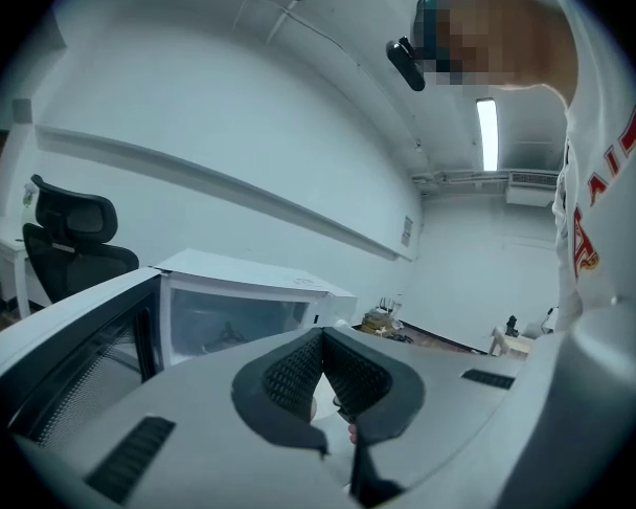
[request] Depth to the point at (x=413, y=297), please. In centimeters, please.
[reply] 302.9 centimeters.
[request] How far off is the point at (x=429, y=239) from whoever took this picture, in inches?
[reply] 118.0 inches.
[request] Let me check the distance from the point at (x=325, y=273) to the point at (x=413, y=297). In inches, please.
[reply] 94.2 inches.
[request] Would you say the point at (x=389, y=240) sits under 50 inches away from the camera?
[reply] No.
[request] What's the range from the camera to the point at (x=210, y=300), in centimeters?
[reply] 44.9 centimeters.
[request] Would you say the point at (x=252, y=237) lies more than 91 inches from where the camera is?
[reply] No.
